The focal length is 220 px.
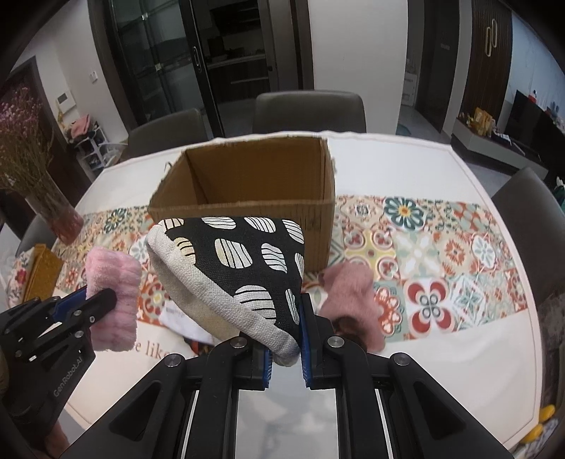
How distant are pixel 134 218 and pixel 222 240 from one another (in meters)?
0.525

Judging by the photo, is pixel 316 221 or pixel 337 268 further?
pixel 337 268

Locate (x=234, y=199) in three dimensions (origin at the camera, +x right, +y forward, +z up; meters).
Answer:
(-0.100, 0.411, 0.085)

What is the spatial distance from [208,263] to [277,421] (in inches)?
10.17

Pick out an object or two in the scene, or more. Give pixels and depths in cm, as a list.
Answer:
- spotted pouch [247,257]: 10.0 cm

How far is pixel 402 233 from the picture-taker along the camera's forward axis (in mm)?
365

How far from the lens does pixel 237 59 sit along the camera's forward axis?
227.0 cm

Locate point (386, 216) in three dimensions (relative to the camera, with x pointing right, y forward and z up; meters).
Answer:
(0.196, 0.392, 0.052)

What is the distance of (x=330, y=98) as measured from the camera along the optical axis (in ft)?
1.913

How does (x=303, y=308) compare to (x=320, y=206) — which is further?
(x=320, y=206)

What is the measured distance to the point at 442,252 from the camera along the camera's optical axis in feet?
1.087

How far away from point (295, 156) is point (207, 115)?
1492 millimetres

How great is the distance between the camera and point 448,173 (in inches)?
18.27

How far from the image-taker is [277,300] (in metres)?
0.094

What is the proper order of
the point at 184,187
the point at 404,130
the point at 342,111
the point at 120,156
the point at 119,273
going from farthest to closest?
the point at 404,130 → the point at 120,156 → the point at 342,111 → the point at 184,187 → the point at 119,273

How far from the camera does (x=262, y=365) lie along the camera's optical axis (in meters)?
0.070

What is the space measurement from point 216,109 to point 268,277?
1.718 m

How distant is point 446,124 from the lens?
1.879m
